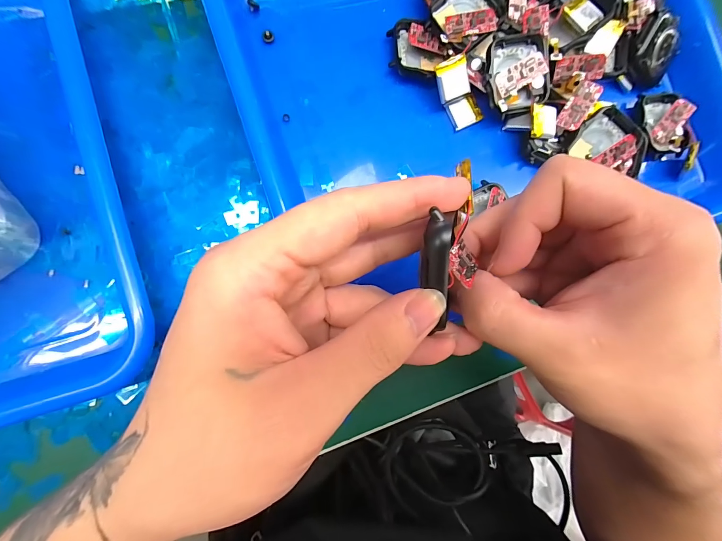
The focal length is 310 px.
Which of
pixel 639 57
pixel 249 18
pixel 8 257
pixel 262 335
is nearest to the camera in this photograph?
pixel 262 335

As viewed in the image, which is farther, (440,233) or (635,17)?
(635,17)

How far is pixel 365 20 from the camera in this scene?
0.209m

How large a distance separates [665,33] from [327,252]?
28.8 centimetres

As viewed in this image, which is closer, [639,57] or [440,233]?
[440,233]

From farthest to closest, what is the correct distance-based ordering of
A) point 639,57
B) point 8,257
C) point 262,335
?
point 639,57
point 8,257
point 262,335

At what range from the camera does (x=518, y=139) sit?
0.713ft

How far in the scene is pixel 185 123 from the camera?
192mm

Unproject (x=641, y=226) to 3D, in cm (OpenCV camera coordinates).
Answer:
(9.1, -1.4, 10.1)

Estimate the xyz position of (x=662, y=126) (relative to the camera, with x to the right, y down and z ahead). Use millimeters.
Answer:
(219, -105, 228)

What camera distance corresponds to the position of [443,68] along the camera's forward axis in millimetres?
188

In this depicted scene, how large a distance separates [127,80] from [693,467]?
333 mm

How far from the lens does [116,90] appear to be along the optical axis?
0.188 metres

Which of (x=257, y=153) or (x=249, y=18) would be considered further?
(x=249, y=18)

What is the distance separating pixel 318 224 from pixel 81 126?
0.513 ft

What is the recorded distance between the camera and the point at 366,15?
21.0cm

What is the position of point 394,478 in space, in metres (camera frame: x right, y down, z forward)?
(0.032, 0.195, 0.292)

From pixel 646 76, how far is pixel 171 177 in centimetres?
33.2

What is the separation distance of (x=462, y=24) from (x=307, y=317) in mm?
204

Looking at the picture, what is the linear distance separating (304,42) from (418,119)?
0.089 metres

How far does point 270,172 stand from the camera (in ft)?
0.554

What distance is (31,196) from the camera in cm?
17.3

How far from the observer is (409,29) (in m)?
0.202
